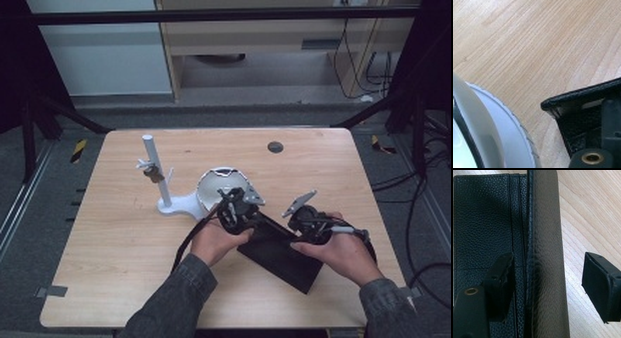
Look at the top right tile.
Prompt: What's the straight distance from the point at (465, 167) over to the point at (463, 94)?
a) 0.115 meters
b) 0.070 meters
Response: b) 0.070 meters

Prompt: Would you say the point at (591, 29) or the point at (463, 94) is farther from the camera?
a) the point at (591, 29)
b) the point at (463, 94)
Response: a) the point at (591, 29)

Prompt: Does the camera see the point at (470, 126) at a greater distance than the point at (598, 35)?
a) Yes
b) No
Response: b) No

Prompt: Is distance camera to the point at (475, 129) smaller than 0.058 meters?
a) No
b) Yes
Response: a) No

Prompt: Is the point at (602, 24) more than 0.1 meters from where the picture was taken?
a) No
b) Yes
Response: b) Yes

